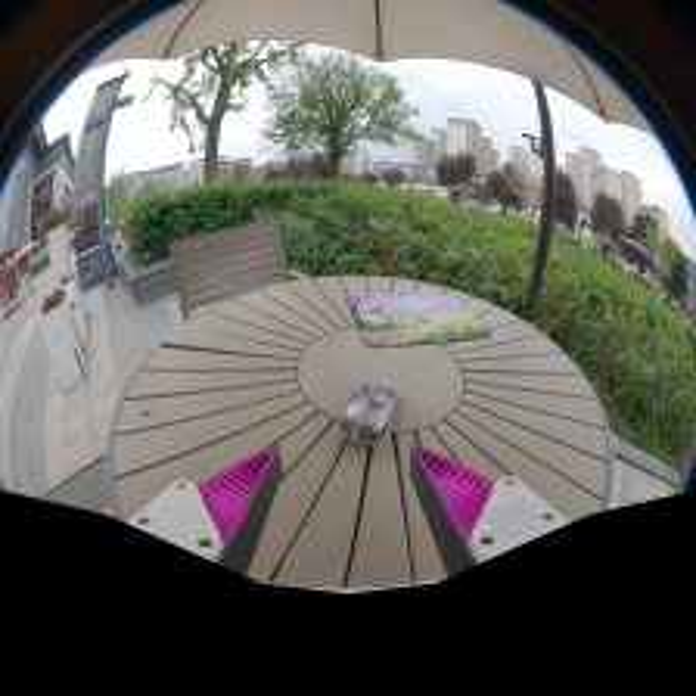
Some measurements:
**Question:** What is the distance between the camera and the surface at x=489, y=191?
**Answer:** Approximately 427.1 cm.

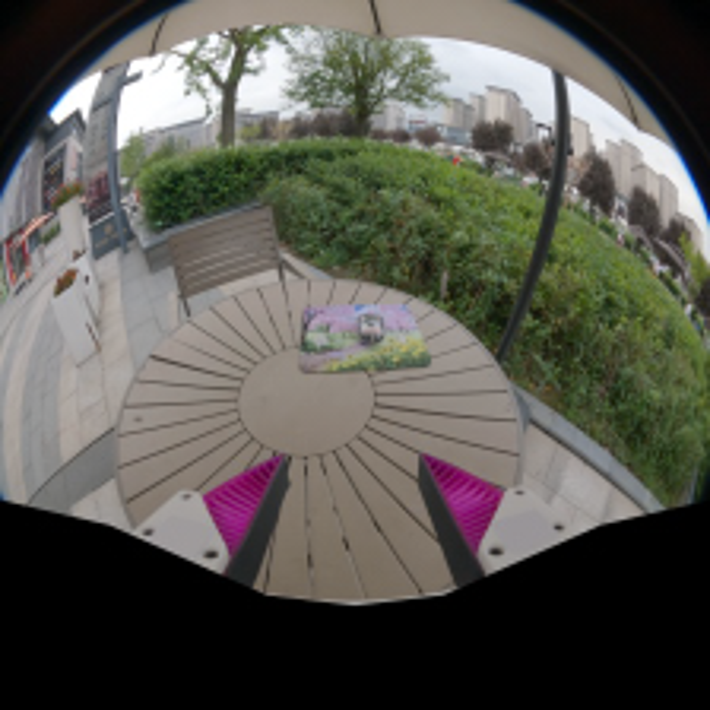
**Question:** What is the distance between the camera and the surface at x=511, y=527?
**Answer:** Approximately 7.2 cm.

